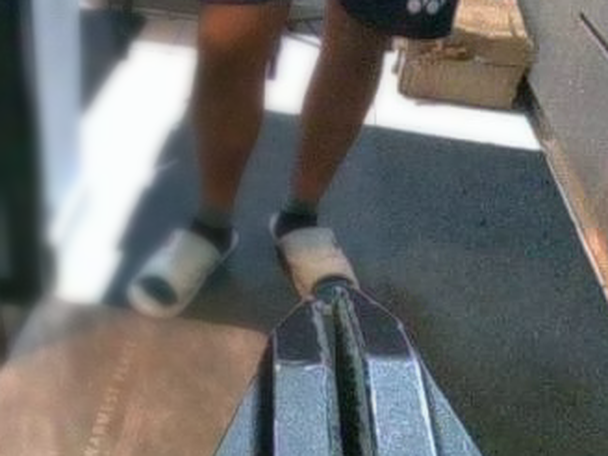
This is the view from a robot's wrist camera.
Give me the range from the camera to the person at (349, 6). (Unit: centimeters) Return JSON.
{"value_cm": 103.0}
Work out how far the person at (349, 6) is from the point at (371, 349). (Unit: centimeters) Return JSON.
{"value_cm": 99.2}
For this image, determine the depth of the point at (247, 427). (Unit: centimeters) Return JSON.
{"value_cm": 8.4}
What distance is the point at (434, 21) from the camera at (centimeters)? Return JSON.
{"value_cm": 103.2}
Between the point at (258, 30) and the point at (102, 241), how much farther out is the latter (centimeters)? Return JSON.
{"value_cm": 29.3}
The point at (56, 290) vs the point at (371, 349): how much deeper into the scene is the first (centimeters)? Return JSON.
{"value_cm": 105.0}
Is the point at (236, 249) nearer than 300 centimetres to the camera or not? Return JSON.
{"value": true}
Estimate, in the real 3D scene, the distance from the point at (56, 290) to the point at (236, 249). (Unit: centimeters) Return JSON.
{"value_cm": 30.7}
